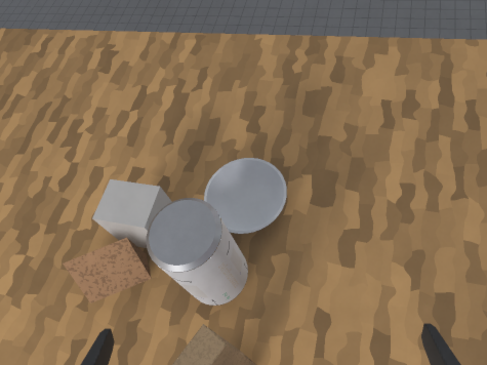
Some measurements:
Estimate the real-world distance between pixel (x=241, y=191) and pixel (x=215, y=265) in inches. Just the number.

6.0

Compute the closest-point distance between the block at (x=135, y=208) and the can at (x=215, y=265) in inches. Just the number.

1.2

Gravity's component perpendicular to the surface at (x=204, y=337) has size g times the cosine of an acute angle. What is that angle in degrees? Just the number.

0

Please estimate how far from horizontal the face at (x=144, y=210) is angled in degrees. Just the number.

1

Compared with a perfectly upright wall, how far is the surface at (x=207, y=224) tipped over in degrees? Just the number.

90

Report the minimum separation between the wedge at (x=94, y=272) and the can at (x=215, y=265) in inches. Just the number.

1.7

